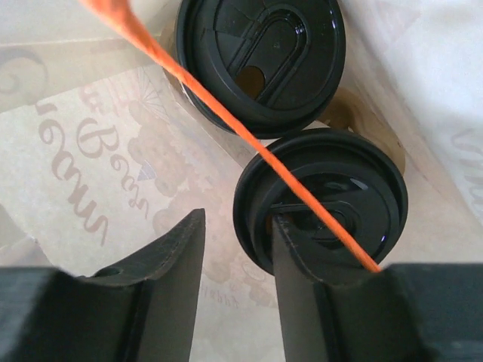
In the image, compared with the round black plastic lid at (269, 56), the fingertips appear lower.
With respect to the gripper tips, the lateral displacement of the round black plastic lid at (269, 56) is 1.5 cm right.
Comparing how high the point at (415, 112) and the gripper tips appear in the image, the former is higher.
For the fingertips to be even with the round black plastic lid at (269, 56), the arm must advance 5.7 cm.
